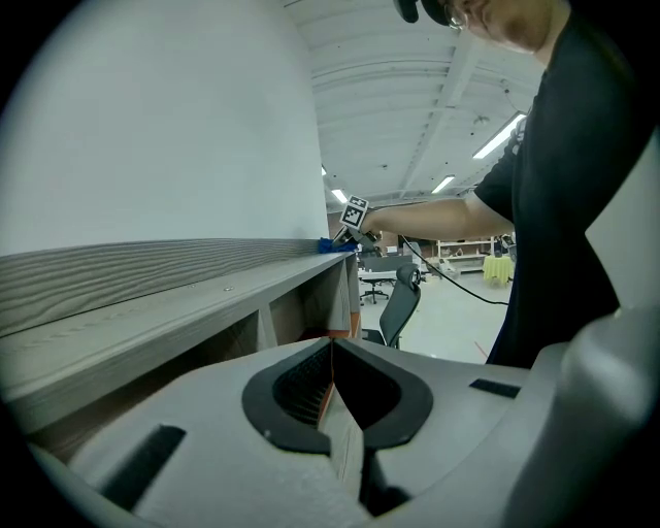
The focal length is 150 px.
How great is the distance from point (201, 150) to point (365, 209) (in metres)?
0.404

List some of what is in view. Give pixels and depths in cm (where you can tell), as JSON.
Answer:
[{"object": "cloth", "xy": [333, 244], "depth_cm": 55.0}, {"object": "shelf", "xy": [155, 300]}]

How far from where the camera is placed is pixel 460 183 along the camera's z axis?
3.459m

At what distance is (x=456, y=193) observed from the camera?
12.587 ft

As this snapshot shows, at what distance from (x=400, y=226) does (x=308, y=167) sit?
422 mm

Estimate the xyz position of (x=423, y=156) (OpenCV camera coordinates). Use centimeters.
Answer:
(161.8, -182.4, 214.6)

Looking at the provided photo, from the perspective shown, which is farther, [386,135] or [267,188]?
[386,135]

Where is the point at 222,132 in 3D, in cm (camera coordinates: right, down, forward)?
(-18.3, -22.1, 18.8)

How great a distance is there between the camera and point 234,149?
0.220 meters

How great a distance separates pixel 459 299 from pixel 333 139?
3.749 m

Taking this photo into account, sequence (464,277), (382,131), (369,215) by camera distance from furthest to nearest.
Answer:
(464,277), (382,131), (369,215)

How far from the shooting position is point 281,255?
0.331 meters

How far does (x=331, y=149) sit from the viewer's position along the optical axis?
2214 millimetres

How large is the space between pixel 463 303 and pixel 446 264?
1.766 meters

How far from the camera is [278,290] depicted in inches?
4.71

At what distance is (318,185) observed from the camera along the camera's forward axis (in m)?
0.658

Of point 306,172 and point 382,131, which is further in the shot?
point 382,131

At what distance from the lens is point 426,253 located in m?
4.272
